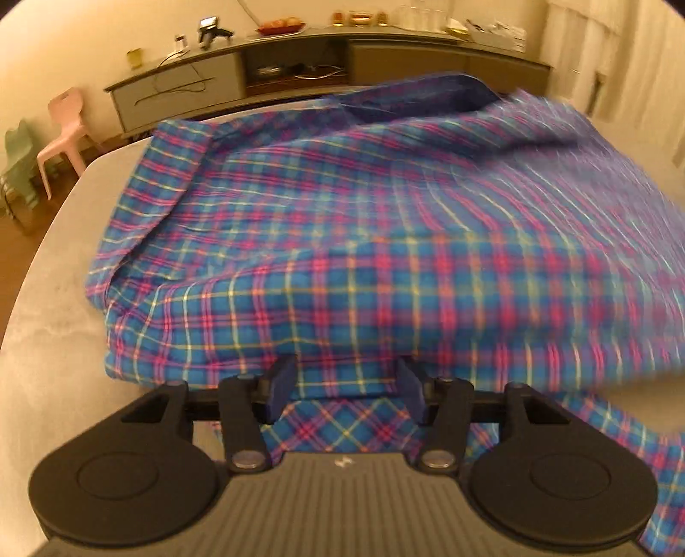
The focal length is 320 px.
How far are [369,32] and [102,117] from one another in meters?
1.55

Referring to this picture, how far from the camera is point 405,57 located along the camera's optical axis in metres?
1.18

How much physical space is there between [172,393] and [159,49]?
190.0 cm

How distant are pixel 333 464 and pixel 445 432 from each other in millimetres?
28

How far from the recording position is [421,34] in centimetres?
114.1

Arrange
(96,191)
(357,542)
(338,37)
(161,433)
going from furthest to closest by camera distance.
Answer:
(338,37) → (96,191) → (161,433) → (357,542)

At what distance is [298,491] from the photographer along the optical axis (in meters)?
0.05

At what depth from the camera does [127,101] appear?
100.4cm

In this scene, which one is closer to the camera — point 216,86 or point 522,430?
point 522,430

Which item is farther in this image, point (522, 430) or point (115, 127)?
point (115, 127)

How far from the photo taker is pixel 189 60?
976 mm

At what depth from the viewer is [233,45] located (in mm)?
1019

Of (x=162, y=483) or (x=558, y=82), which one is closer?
(x=162, y=483)

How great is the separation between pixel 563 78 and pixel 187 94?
2.09 metres

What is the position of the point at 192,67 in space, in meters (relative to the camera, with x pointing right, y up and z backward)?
(-0.663, 0.978, -1.005)

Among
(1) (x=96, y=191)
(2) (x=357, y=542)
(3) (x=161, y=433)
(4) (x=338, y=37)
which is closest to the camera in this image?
(2) (x=357, y=542)

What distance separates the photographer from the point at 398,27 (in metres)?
1.25

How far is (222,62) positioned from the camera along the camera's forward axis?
103.4 centimetres

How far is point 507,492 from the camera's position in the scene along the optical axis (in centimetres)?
4.8

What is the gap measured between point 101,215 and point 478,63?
5.753 ft

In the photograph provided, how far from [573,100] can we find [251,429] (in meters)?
2.26

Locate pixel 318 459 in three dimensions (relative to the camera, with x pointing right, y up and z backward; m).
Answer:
(-0.006, -0.036, -0.062)

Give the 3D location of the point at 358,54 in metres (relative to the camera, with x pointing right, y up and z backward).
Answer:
(0.062, 1.077, -1.147)
